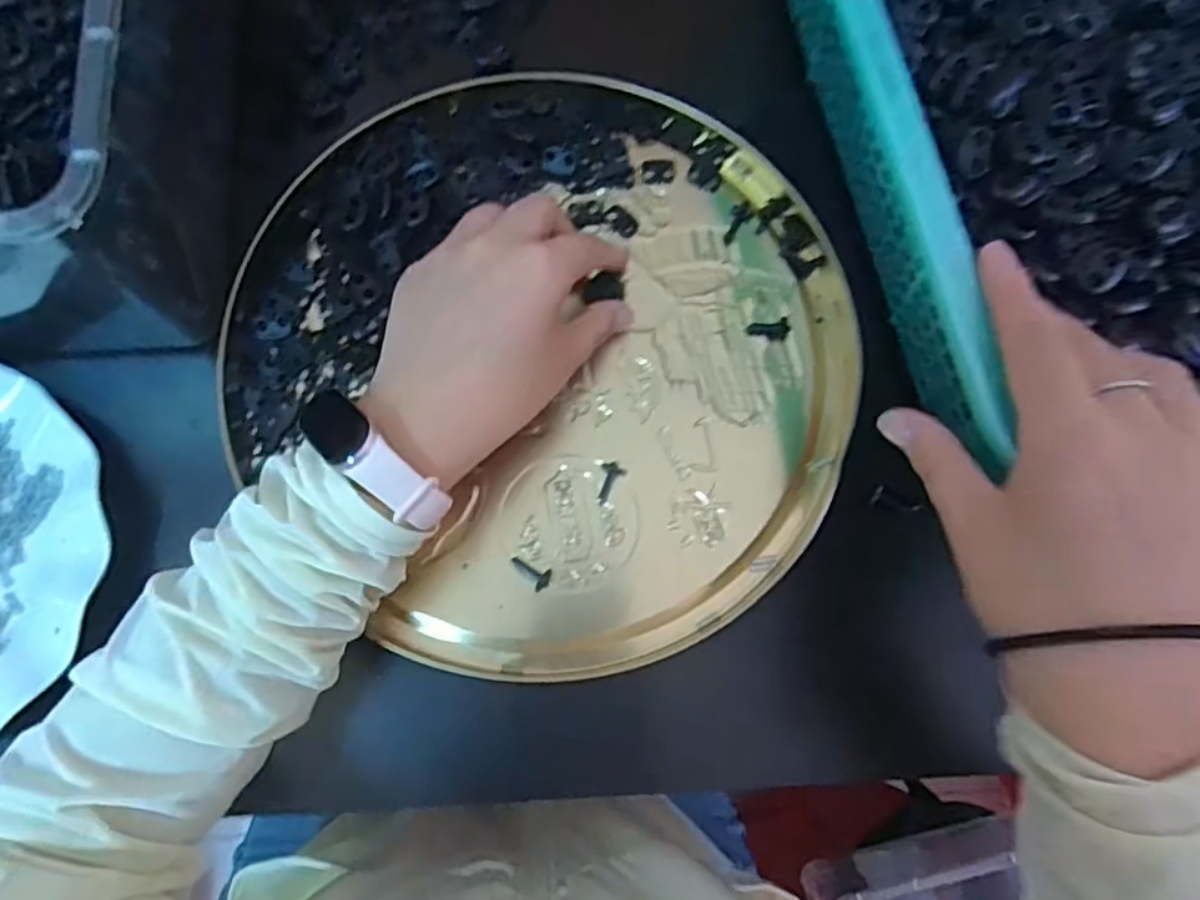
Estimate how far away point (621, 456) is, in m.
0.35
